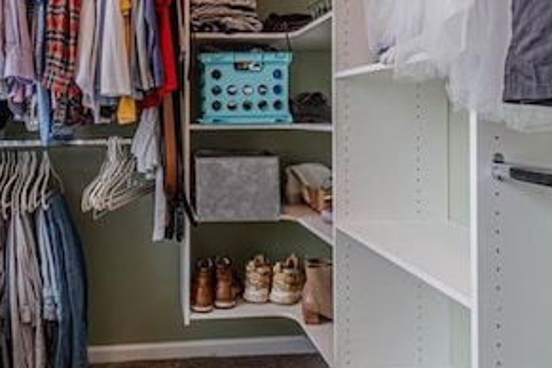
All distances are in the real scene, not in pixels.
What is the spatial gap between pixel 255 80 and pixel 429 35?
3.51ft

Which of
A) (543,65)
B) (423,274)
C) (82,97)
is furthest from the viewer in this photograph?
(82,97)

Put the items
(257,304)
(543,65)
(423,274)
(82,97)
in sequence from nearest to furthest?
(543,65) → (423,274) → (82,97) → (257,304)

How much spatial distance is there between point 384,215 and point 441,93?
17.0 inches

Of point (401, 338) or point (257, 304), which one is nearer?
point (401, 338)

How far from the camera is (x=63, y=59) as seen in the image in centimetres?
147

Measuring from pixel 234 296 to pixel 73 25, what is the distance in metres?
1.24

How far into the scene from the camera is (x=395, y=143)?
5.44 feet

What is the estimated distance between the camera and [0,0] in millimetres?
1391

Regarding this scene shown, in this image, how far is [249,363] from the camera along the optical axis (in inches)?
92.8

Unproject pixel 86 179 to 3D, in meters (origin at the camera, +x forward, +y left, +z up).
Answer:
(2.12, 0.85, 0.02)

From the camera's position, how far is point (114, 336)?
228 cm

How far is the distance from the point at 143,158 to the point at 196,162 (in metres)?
0.22

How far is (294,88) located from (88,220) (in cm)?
113

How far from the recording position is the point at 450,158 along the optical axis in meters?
1.74

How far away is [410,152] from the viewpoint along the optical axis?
1.68m

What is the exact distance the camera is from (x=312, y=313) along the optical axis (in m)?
2.01

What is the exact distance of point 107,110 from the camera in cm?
170

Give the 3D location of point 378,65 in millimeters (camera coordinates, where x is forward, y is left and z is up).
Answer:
(1266, -240, 298)

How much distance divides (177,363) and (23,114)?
131cm

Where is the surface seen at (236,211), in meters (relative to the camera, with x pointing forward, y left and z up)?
(1.96, 0.17, -0.10)

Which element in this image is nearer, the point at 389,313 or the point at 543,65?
the point at 543,65

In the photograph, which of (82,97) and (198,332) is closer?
(82,97)
